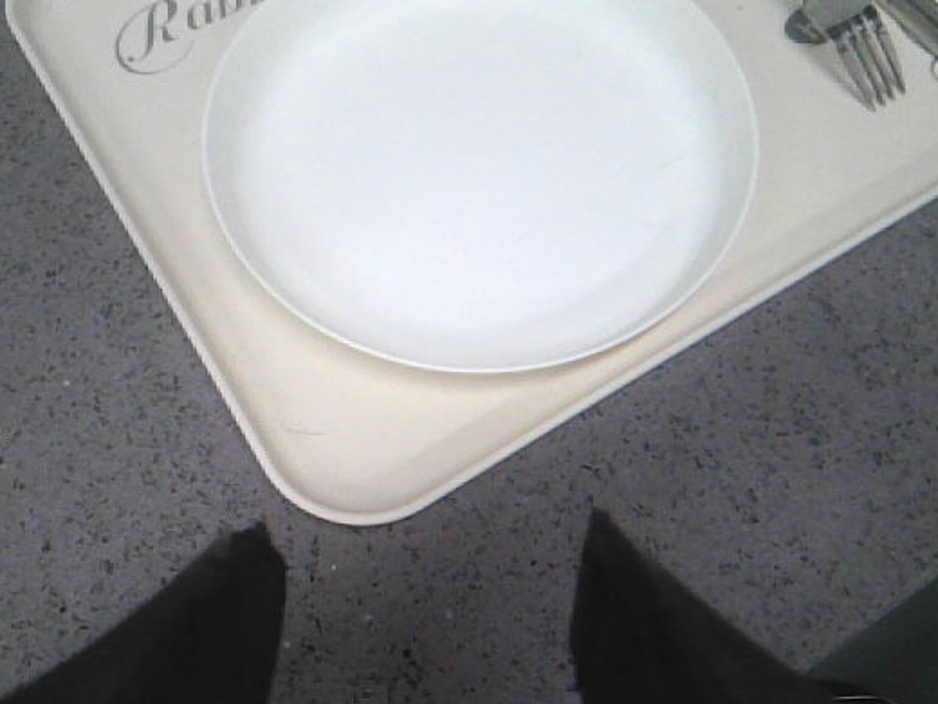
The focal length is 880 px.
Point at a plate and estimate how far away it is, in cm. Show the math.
Pixel: (489, 185)
Edge pixels: (208, 185), (753, 185)
Size in the image = 753 - 208 = 545 px
True size ~ 17.9 cm
Distance from the camera = focal length * true size / size in the image = 880 * 17.9 / 545 = 28.9 cm
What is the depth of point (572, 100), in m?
0.324
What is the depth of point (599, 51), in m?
0.332
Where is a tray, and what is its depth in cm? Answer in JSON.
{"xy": [361, 437], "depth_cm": 27.6}
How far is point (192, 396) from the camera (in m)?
0.284
